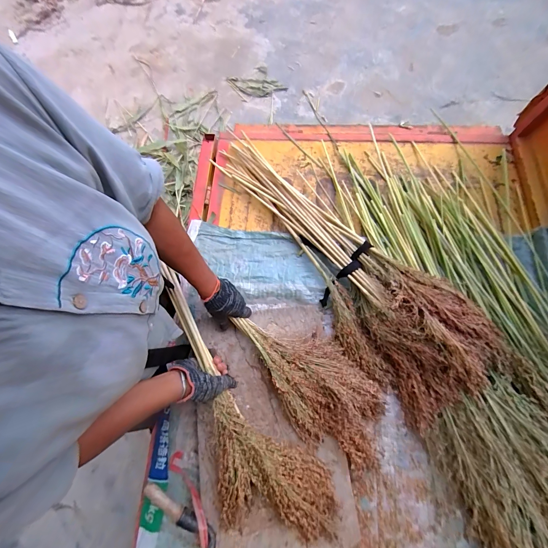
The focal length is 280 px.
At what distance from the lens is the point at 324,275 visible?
0.703 metres

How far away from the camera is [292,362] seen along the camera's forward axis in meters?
0.605

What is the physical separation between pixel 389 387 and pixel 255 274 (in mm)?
415

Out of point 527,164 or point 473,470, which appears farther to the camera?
point 527,164

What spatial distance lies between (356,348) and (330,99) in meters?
1.619

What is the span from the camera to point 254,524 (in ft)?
1.886

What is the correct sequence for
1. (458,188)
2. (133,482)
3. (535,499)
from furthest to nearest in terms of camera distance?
(133,482), (458,188), (535,499)

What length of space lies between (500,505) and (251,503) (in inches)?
18.03

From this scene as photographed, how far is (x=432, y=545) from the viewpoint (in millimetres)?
587

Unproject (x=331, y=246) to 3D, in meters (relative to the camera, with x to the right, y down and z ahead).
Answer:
(0.148, -0.073, 0.725)

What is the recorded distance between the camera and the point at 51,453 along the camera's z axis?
0.852ft

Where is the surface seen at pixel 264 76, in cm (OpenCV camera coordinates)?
(-5.9, -126.1, 172.7)

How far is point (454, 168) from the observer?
0.831m

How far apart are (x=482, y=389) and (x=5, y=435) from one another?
73.2 centimetres

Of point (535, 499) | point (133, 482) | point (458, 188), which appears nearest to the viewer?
point (535, 499)

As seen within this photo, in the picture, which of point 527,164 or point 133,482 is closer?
point 527,164

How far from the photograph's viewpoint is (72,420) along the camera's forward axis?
0.270m

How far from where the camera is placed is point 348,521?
22.35 inches

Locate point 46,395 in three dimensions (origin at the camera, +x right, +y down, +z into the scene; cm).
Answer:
(-18.9, 10.0, 23.8)

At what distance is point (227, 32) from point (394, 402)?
2472mm

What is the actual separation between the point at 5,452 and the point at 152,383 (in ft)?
0.878

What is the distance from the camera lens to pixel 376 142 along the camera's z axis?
34.77 inches

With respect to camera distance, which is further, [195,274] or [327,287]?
[327,287]
